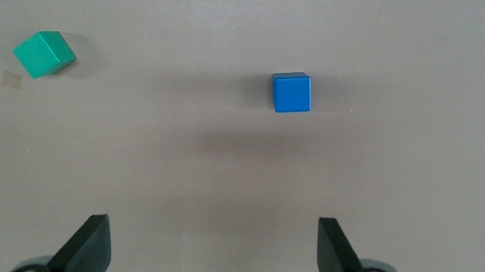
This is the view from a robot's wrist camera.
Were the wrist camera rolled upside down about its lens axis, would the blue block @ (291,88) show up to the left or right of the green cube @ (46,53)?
left
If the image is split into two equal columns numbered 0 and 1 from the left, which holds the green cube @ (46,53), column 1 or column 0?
column 0
